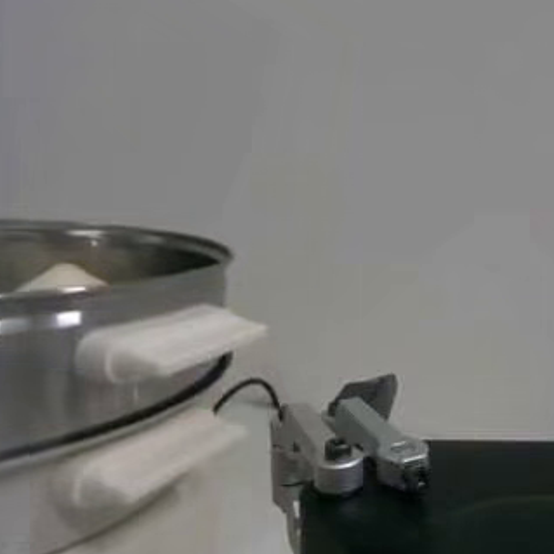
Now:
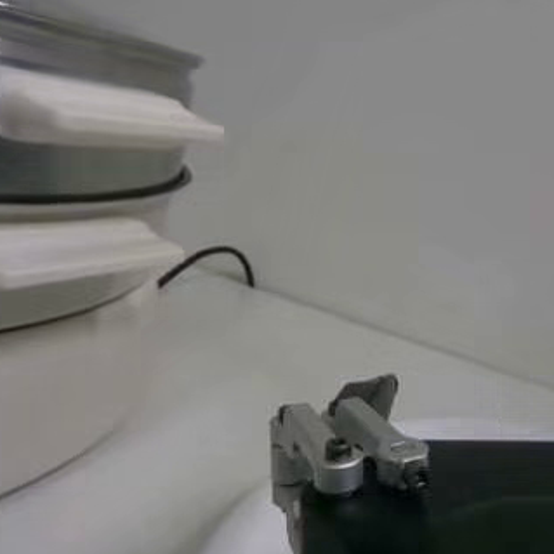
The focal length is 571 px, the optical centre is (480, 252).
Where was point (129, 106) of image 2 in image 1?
[198, 334]
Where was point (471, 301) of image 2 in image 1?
[480, 395]
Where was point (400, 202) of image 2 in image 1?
[403, 316]
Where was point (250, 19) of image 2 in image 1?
[248, 173]
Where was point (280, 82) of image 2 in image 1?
[281, 223]
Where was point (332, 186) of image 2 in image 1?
[340, 309]
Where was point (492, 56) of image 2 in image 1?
[466, 180]
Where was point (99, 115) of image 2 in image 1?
[183, 354]
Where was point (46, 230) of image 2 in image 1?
[143, 441]
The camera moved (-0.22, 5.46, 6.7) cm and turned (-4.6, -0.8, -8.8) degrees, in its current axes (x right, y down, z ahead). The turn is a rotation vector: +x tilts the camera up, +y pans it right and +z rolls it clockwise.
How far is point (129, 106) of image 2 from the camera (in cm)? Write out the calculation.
Match in image 1: (198, 334)
Lens distortion: small
With the camera's turn undone = (198, 334) rotated by (4.6, 0.8, 8.8) degrees = (204, 245)
Shift in y = 245 − 106 = 139 px
Pixels from centre = 245 − 252 = -7 px
Depth = (focal length × move down − pixels from centre × move ahead) ÷ shift = (571 × 5.46 − (-7) × 6.7) ÷ 139 = (3117.66 − (-46.9)) ÷ 139 = 3164.56 ÷ 139 = 22.8 cm
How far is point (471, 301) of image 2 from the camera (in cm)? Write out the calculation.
Match in image 1: (480, 395)
Lens distortion: small
With the camera's turn undone = (480, 395) rotated by (4.6, 0.8, 8.8) degrees = (470, 346)
Shift in y = 346 − 301 = 45 px
Pixels from centre = 346 − 252 = 94 px
Depth = (focal length × move down − pixels from centre × move ahead) ÷ shift = (571 × 5.46 − 94 × 6.7) ÷ 45 = (3117.66 − 629.8) ÷ 45 = 2487.86 ÷ 45 = 55.3 cm
